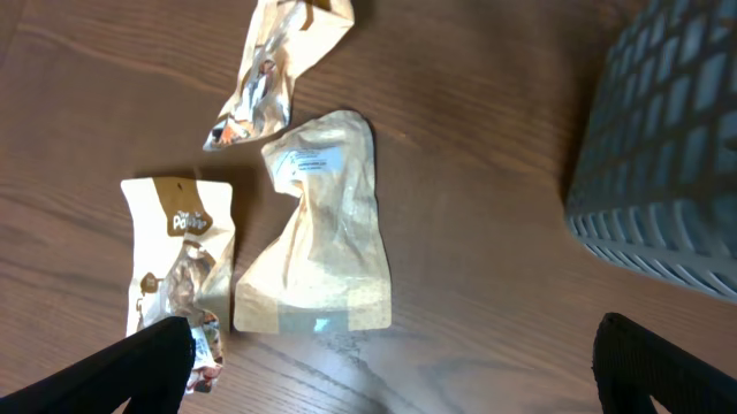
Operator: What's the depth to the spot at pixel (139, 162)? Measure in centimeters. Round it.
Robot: Maybe 42 cm.
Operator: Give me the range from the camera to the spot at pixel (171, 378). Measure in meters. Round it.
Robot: Approximately 0.09 m.
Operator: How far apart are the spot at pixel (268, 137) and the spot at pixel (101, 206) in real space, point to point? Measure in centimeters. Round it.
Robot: 21 cm or so.
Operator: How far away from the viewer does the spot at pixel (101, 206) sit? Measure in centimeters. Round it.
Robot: The spot at pixel (101, 206) sits about 42 cm away.
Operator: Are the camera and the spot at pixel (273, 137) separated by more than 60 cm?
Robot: Nope.
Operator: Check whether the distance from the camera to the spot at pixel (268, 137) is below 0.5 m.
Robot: Yep.
